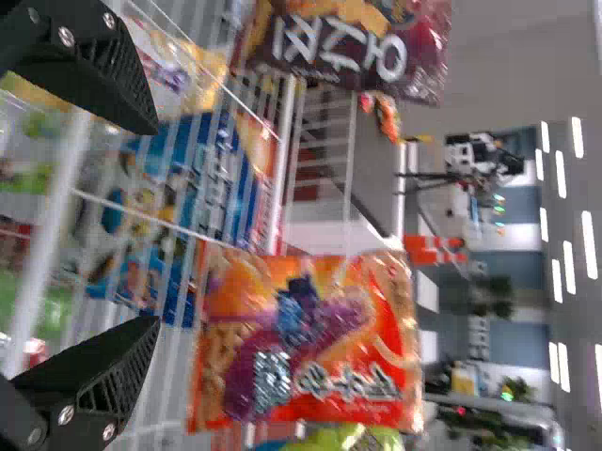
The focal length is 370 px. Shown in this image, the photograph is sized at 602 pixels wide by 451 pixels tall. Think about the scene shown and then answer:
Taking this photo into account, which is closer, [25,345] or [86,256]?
[25,345]

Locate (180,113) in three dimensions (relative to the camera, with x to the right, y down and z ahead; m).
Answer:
(-0.175, -0.155, 0.518)

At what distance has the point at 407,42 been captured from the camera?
0.418m

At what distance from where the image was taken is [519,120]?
196.3 cm

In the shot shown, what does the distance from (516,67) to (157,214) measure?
1.823 m

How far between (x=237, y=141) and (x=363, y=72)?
6.66 inches

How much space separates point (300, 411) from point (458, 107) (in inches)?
78.61

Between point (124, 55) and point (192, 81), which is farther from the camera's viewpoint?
point (192, 81)

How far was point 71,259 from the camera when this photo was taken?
43.5cm

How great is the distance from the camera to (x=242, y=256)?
357mm

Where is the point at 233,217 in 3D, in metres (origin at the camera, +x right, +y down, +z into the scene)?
(-0.085, -0.007, 0.441)

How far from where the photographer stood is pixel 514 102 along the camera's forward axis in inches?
73.20

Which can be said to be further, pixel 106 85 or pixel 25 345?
pixel 25 345

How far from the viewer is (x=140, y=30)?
519 millimetres

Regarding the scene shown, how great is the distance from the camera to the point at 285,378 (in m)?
0.321

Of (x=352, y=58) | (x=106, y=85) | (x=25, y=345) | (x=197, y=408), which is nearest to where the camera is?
(x=106, y=85)

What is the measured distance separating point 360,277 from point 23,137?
44.6cm

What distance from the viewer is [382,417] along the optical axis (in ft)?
1.051

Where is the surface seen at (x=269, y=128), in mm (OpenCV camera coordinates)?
(-46, -124, 481)

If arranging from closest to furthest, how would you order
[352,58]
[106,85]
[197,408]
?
[106,85] → [197,408] → [352,58]

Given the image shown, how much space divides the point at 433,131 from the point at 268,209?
195.3 centimetres

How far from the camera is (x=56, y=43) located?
4.05 inches

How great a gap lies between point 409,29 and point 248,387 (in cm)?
41.4
